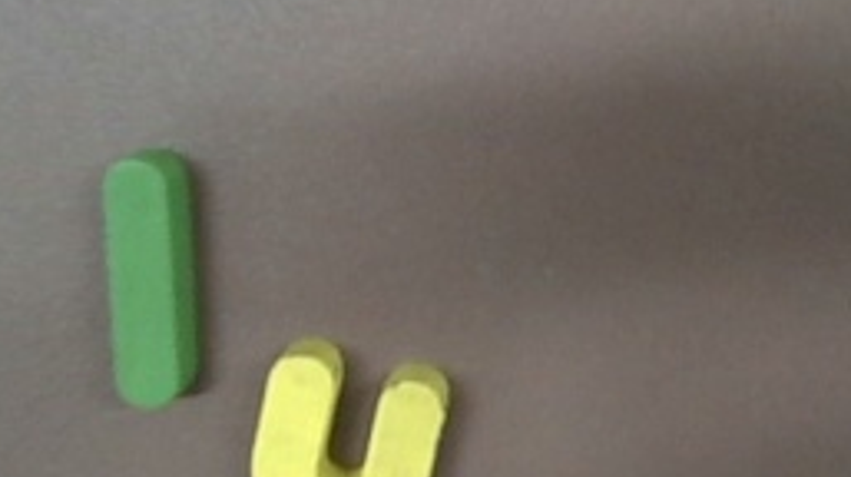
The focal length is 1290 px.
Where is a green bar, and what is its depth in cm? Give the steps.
Pixel: (153, 276)
Endpoints: (146, 150), (159, 408)
Span in the image = sqrt((159 - 146)^2 + (408 - 150)^2) = 258 px
Actual span ≈ 3.4 cm
Distance = focal length * actual span / span in the image = 1290 * 3.4 / 258 = 17.0 cm
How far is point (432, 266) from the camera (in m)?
0.169
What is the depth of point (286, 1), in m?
0.160
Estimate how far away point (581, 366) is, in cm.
17.3
